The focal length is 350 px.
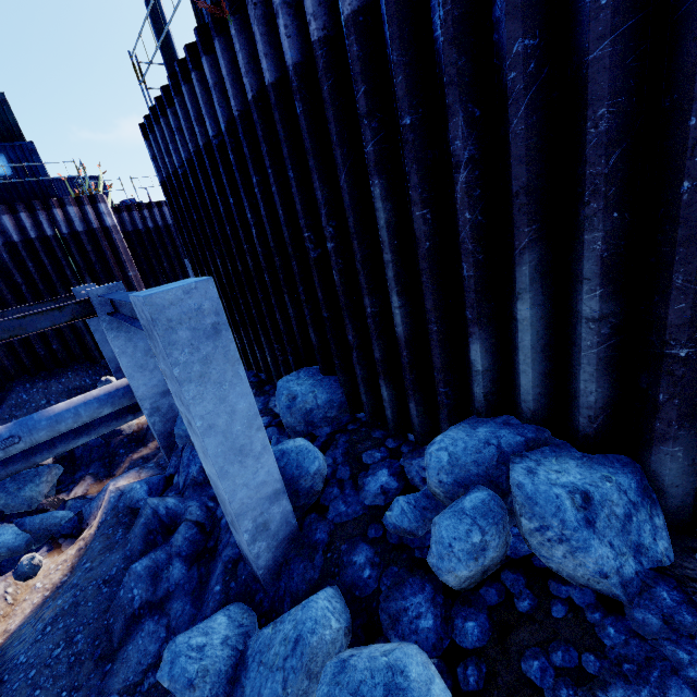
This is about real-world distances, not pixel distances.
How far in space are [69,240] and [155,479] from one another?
11.8 metres

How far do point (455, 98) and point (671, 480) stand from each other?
3.47 meters

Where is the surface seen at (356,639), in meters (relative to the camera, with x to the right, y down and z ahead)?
(0.08, 2.72, 3.25)

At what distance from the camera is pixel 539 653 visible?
97.3 inches

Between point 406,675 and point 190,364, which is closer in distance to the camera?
point 406,675

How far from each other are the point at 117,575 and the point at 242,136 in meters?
6.87

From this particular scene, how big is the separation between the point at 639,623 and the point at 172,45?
1125cm

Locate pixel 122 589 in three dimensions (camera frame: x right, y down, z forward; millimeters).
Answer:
(-3110, 3320, 4797)

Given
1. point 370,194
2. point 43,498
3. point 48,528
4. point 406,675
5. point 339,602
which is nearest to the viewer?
point 406,675

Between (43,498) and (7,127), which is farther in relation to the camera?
(7,127)

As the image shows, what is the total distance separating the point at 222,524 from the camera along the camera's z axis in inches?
211

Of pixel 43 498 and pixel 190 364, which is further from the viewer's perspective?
pixel 43 498

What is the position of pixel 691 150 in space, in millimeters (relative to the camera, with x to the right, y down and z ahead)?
(1950, -1126, 1984)

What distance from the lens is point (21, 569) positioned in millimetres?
6406

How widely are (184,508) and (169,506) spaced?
0.82 feet

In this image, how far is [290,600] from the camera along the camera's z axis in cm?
389

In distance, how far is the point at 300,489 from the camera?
4.46 m

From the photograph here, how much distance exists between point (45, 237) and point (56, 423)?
9240mm

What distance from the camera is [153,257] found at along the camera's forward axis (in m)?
19.1

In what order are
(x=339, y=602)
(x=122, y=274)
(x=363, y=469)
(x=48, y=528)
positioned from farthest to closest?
1. (x=122, y=274)
2. (x=48, y=528)
3. (x=363, y=469)
4. (x=339, y=602)

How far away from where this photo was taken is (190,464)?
6.82 metres

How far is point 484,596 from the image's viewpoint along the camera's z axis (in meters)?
2.95

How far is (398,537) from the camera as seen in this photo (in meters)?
3.73
